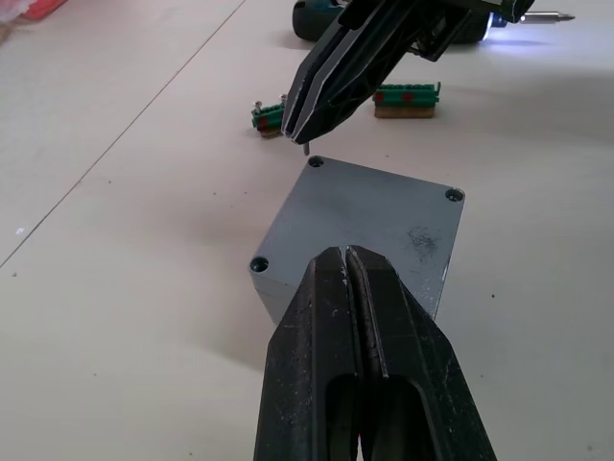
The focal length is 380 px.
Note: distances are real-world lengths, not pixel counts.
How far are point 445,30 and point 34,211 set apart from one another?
289mm

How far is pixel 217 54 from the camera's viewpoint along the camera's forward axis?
365 mm

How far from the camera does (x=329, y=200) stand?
0.549ft

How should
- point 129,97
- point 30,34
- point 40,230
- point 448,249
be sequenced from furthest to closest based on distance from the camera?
1. point 30,34
2. point 129,97
3. point 40,230
4. point 448,249

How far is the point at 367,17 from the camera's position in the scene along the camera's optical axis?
0.492ft

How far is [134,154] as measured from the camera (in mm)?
294

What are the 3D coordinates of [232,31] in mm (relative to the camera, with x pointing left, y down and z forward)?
(76, -204, 388)

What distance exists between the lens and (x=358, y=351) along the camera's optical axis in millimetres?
62

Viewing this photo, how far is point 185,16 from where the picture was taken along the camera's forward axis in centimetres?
41.7

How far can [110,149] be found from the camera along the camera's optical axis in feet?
0.985

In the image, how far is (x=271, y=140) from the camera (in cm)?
28.5

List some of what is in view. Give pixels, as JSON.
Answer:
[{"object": "tiny screw", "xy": [304, 145]}]

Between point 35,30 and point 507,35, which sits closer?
point 507,35

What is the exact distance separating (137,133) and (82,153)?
45mm

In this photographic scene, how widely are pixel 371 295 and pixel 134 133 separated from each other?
0.975ft

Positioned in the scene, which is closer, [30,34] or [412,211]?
[412,211]

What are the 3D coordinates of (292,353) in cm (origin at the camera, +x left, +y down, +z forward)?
(0.2, 2.1, 6.2)

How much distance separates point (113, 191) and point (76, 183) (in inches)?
1.43
